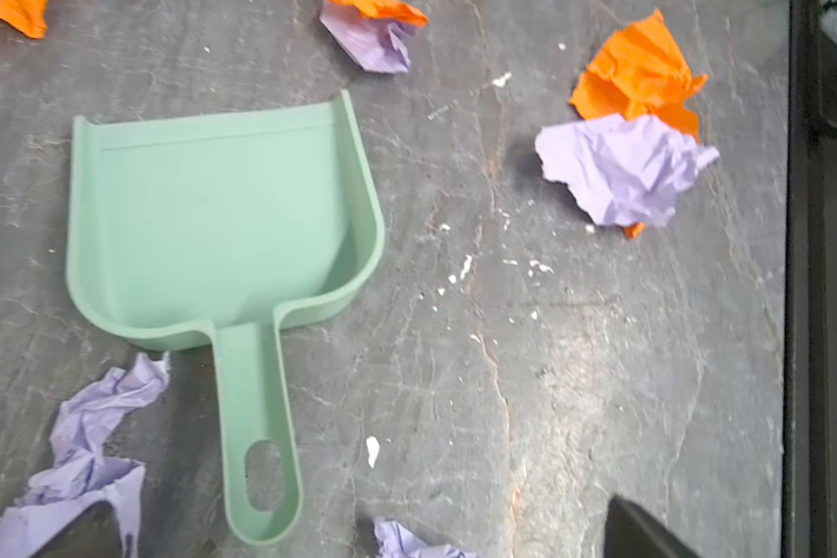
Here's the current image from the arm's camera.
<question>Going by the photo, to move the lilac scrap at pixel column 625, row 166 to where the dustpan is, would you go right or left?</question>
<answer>left</answer>
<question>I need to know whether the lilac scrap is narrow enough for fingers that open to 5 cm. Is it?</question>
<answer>no</answer>
